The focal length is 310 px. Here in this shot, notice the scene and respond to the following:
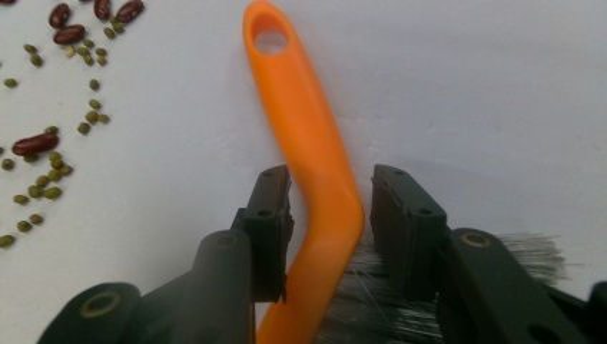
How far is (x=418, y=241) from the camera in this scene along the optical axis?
69mm

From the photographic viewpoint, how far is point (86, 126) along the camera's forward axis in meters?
0.140

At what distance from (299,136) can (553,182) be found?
9.7cm

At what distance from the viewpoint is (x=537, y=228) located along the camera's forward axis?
110 millimetres

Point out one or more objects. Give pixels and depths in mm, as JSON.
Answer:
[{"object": "orange brush", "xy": [308, 151], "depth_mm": 97}]

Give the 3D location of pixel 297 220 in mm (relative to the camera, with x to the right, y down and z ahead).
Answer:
(-2, 16, 102)

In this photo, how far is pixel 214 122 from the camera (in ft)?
0.449

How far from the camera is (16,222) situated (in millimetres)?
129

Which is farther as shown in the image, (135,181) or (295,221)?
(135,181)

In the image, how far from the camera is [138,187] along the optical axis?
130mm

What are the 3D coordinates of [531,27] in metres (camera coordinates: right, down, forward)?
(0.103, -0.064, 0.139)

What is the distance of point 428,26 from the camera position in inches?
5.67

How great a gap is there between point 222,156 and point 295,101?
0.046m

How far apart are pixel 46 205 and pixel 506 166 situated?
0.188 metres

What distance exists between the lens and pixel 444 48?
13.9 centimetres

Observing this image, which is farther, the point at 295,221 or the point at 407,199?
the point at 295,221

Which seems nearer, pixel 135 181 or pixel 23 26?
pixel 135 181

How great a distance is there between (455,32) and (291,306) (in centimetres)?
13.7
